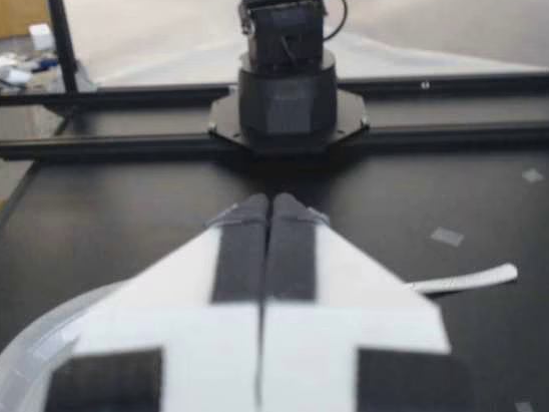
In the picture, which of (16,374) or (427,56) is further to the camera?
(427,56)

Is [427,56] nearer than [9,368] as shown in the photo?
No

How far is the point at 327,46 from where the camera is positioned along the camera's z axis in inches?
43.02

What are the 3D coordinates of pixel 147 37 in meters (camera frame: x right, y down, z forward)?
(-0.202, -0.268, 1.018)

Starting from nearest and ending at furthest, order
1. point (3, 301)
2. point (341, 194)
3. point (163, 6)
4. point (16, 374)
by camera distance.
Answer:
point (16, 374) < point (3, 301) < point (341, 194) < point (163, 6)

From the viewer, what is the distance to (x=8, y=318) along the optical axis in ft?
1.744

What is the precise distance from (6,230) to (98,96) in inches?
13.09

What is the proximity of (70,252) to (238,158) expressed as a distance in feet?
0.788

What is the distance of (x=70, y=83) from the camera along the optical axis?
94.6 centimetres

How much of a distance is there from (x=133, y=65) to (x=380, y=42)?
0.413m

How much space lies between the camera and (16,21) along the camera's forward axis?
3.816m

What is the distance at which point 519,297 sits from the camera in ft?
1.739

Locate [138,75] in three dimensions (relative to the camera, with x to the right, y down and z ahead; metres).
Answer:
(-0.215, -0.207, 1.013)

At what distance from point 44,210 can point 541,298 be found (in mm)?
498

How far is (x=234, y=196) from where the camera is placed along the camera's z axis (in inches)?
27.10

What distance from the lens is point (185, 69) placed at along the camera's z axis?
40.76 inches

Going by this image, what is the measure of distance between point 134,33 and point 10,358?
659 mm

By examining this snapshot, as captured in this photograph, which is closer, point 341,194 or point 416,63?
point 341,194

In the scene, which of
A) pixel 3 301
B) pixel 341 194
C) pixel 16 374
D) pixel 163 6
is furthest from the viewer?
pixel 163 6

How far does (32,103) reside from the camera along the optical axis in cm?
93.5

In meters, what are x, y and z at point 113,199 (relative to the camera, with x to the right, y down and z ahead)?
(-0.175, -0.007, 0.693)

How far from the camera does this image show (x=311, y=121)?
0.755m

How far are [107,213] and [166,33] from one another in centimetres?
45.5
